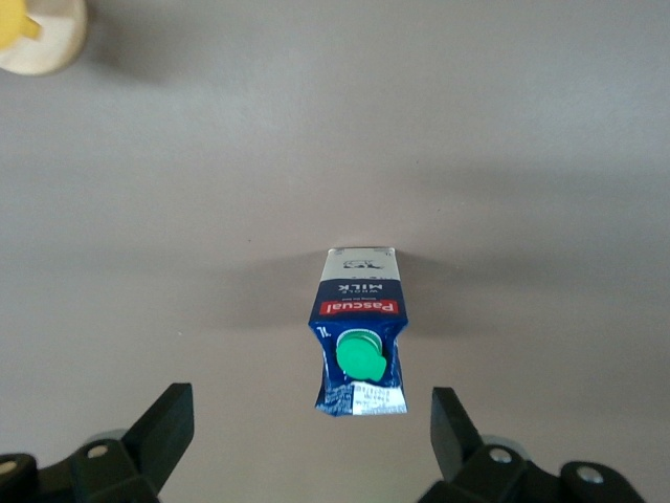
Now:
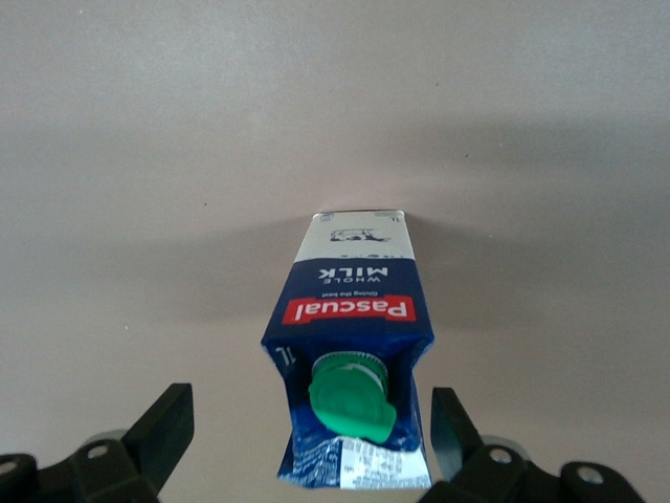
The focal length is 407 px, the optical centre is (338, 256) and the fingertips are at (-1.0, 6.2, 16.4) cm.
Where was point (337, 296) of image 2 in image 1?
[351, 299]
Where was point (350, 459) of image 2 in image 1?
[358, 396]
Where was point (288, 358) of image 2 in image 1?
[323, 334]
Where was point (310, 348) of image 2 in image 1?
[336, 327]
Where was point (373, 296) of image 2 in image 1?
[373, 300]
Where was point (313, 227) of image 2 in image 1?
[330, 258]
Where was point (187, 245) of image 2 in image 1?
[233, 271]
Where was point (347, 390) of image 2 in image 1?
[358, 351]
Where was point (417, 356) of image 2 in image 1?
[398, 332]
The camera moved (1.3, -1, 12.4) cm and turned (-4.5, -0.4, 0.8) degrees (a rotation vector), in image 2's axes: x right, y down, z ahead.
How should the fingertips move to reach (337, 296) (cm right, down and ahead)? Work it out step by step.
In image 1: (351, 299)
Lens distortion: small
With the camera's turn undone = (351, 299) rotated by (4.5, 0.4, -0.8) degrees = (354, 267)
Parallax in y = 267 - 296 = -29 px
Pixels from centre = 267 - 256 = 11 px
Depth = (focal length · move down - pixels from centre · move ahead) / parallax = (407 · (-1) - 11 · 12.4) / (-29) = (-407 - 136.4) / (-29) = -543.4 / (-29) = 18.7 cm
Right of the camera = (x - centre x) · depth / focal length = (337 - 338) · 18.7 / 407 = 0.0 cm
Down from the camera = (y - centre y) · depth / focal length = (296 - 256) · 18.7 / 407 = 1.8 cm
Offset = (right, down, depth) - fingertips = (0.0, 1.8, 18.7) - (-1.0, 6.2, 16.4) = (1.0, -4.4, 2.3) cm
Is that point where the fingertips would close? no
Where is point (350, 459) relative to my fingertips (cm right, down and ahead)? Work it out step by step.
In image 1: (358, 396)
Lens distortion: small
With the camera's turn undone = (358, 396) rotated by (4.5, 0.4, -0.8) degrees = (362, 361)
Parallax in y = 361 - 459 = -98 px
Pixels from centre = 361 - 256 = 105 px
Depth = (focal length · move down - pixels from centre · move ahead) / parallax = (407 · (-1) - 105 · 12.4) / (-98) = (-407 - 1302) / (-98) = -1709 / (-98) = 17.4 cm
Right of the camera = (x - centre x) · depth / focal length = (350 - 338) · 17.4 / 407 = 0.5 cm
Down from the camera = (y - centre y) · depth / focal length = (459 - 256) · 17.4 / 407 = 8.7 cm
Offset = (right, down, depth) - fingertips = (0.5, 8.7, 17.4) - (-1.0, 6.2, 16.4) = (1.5, 2.5, 1.0) cm
Is that point where the fingertips would close? no
